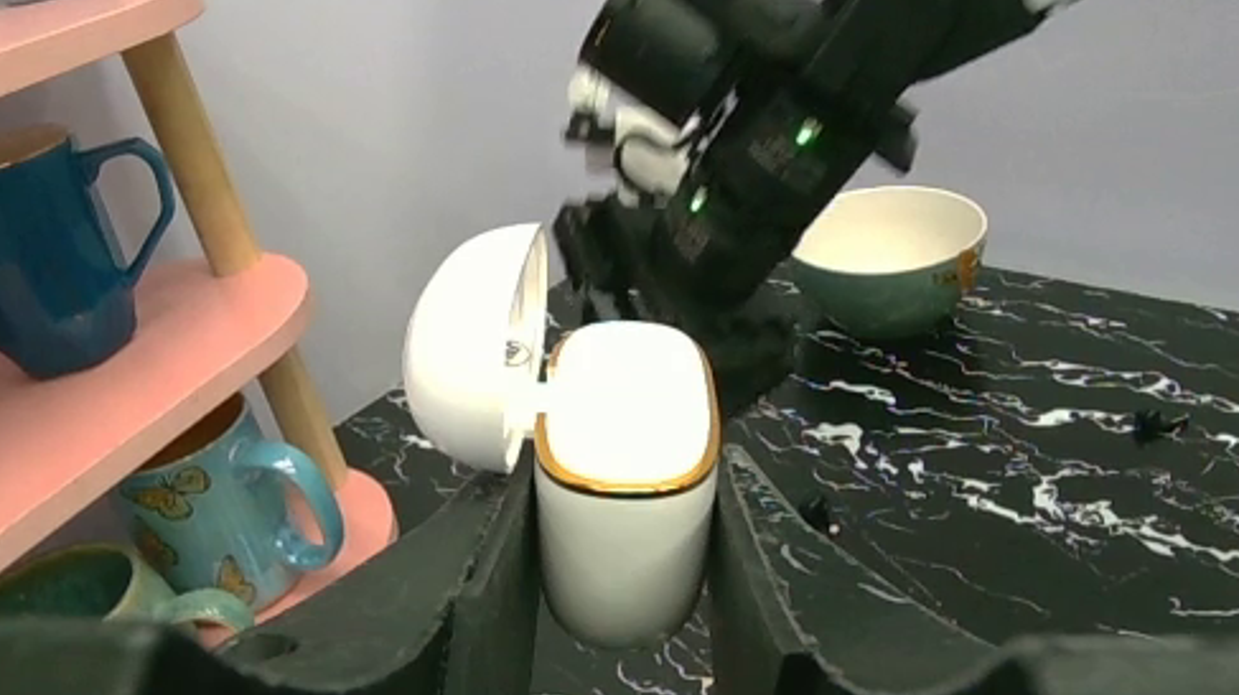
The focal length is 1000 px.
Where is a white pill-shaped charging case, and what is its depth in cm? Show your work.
Pixel: (622, 418)
Edges: (458, 248), (701, 584)
Span in pixels = sqrt((701 - 458)^2 + (584 - 248)^2) = 415 px
Real span: about 5.6 cm
Depth = focal length * real span / span in pixels = 1000 * 5.6 / 415 = 13.5 cm
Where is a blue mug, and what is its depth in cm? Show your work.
Pixel: (1, 210)
Edges: (2, 136), (127, 341)
Span in pixels = sqrt((127 - 2)^2 + (341 - 136)^2) = 240 px
Real span: about 11.4 cm
Depth = focal length * real span / span in pixels = 1000 * 11.4 / 240 = 47.5 cm
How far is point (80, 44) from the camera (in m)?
0.41
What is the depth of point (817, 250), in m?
0.80
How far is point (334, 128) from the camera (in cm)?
73.2
